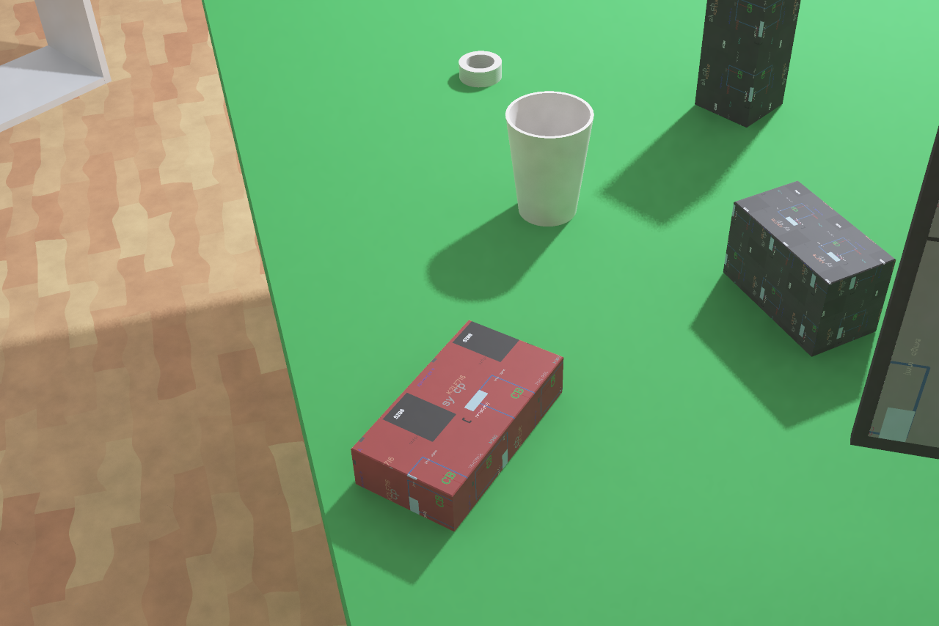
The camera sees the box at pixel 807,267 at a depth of 91.2 centimeters.
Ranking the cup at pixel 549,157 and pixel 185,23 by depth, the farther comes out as pixel 185,23.
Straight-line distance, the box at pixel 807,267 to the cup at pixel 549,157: 25.0 centimeters.
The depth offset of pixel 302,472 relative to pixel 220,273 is -35.7 centimeters.
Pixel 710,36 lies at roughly 118.3 centimeters from the camera.
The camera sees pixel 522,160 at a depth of 104.1 centimeters.
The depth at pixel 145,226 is 217.8 centimeters.
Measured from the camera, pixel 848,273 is 90.2 centimeters away.
